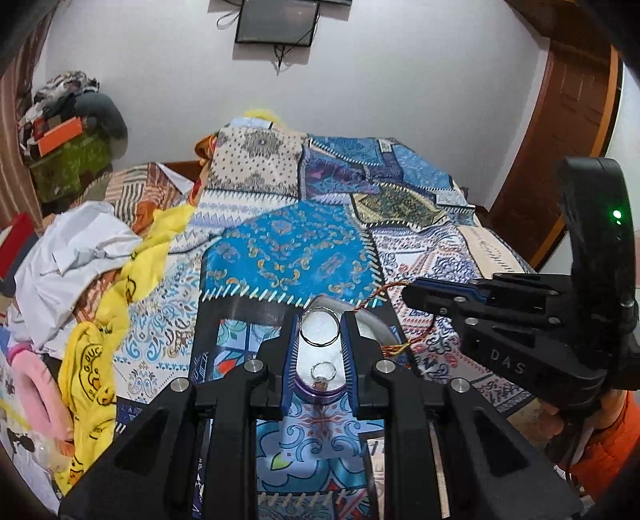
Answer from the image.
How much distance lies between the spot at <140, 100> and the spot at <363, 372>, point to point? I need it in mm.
1675 mm.
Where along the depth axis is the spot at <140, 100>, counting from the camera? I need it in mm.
920 mm.
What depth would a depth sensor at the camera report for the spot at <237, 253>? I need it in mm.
276 mm.
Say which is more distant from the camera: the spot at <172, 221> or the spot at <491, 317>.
The spot at <172, 221>.
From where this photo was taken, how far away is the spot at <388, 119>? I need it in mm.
1350 mm.
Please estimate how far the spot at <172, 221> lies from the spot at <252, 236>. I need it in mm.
259 mm.
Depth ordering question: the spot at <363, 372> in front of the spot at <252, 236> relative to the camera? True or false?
True.
